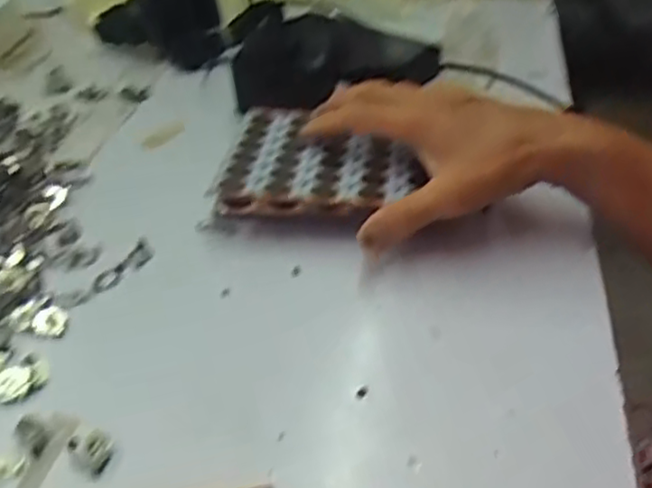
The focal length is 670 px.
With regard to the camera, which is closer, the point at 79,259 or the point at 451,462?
the point at 451,462

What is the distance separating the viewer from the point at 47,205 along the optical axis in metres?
0.457

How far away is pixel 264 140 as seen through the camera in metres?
0.473

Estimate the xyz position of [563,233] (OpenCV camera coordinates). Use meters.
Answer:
(0.150, -0.007, 0.423)

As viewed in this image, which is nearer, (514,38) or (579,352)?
(579,352)

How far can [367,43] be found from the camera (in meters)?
0.604

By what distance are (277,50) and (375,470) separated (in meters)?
0.428

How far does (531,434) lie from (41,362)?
10.21 inches

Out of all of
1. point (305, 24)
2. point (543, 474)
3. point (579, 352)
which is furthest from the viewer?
point (305, 24)

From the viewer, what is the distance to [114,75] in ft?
1.983

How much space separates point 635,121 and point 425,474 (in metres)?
1.176

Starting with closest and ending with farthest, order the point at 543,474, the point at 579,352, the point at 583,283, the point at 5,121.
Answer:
the point at 543,474 → the point at 579,352 → the point at 583,283 → the point at 5,121

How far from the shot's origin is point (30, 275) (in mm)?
410

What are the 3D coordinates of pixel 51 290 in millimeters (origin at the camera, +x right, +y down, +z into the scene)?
(-167, 29, 405)

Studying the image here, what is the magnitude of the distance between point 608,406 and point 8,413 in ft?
0.990

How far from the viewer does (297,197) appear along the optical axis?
42.2cm

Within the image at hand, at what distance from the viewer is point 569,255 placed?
41.8 cm

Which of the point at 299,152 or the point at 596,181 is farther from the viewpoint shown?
the point at 299,152

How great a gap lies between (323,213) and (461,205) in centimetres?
8.4

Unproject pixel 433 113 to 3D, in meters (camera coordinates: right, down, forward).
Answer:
(0.067, -0.081, 0.418)

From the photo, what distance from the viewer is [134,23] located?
65.0 centimetres

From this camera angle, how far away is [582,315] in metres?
0.381

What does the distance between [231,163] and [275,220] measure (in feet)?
0.197
